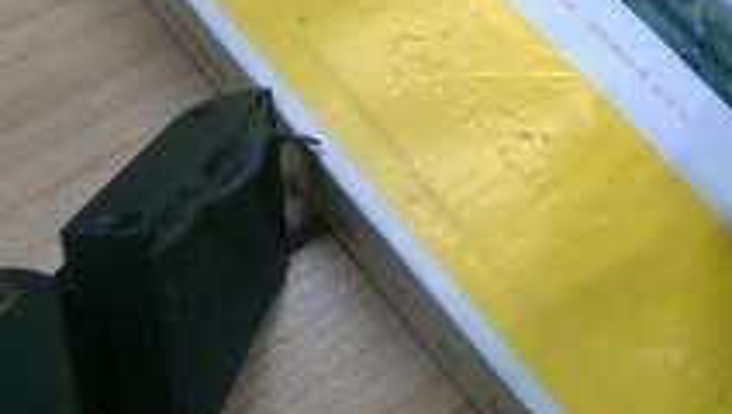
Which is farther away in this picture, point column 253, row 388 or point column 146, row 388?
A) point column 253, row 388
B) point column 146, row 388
A) point column 253, row 388
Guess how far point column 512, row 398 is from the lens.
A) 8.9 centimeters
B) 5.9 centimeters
A) 8.9 centimeters
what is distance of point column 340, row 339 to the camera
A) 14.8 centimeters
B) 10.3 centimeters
B) 10.3 centimeters
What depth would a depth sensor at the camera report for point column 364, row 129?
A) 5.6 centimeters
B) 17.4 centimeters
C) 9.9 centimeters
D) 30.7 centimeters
C) 9.9 centimeters
